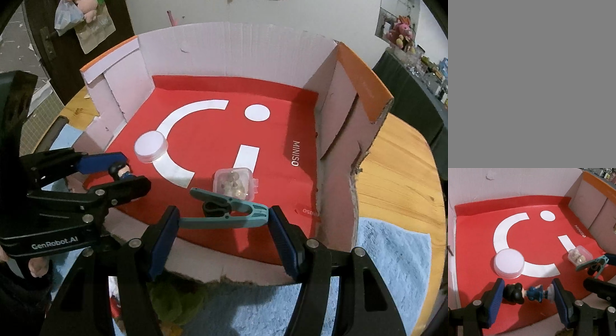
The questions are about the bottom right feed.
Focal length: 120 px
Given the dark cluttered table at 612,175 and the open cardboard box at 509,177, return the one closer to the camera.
open cardboard box

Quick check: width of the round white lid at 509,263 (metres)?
0.038

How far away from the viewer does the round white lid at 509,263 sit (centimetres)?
13.8

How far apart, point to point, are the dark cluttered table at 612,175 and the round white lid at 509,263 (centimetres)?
143.8

